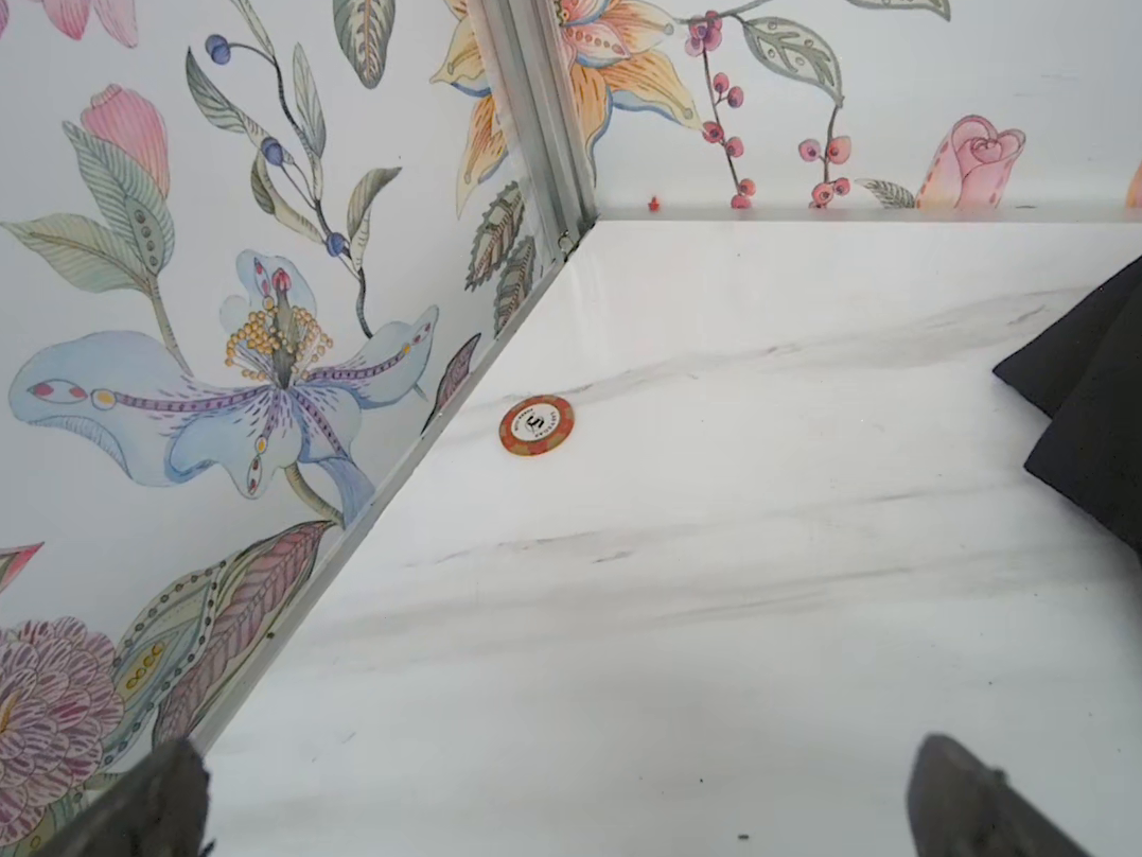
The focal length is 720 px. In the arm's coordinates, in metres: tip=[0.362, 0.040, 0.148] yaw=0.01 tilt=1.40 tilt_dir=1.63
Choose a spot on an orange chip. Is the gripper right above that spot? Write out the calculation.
Orange chip: pixel (537, 426)
Where the gripper would land: below the image
Offset right in the image ~ -0.045 m
Offset up in the image ~ 0.231 m
Image right, in the arm's axes = (cos(yaw), sin(yaw)) = (cos(0.01), sin(0.01)) = (1.000, 0.010)
Image up, in the arm's axes = (-sin(yaw), cos(yaw)) = (-0.010, 1.000)
Move = offset right * image right + offset up * image up = -0.045 * (1.000, 0.010) + 0.231 * (-0.010, 1.000) = (-0.047, 0.231) m
Target = tip + move = (0.362, 0.040) + (-0.047, 0.231) = (0.315, 0.271) m
Distance to move = sqrt((-0.047)**2 + 0.231**2) = 0.236 m
Lined up (within 0.02 m)? 0.236 >= 0.02, so no
